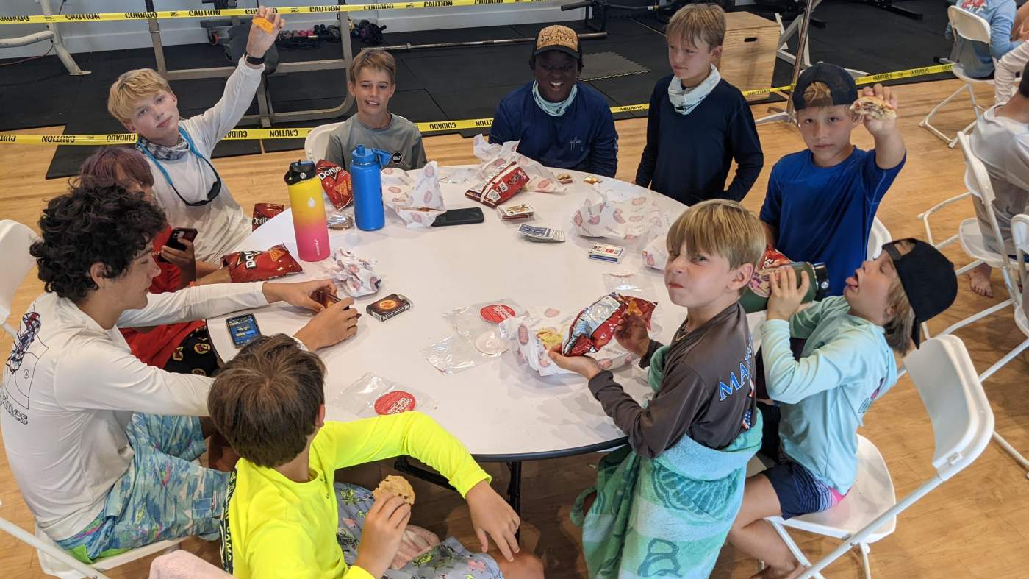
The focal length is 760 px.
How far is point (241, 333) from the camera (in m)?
2.010
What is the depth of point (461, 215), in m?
2.594
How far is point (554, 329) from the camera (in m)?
1.909
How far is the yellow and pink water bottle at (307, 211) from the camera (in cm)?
225.0
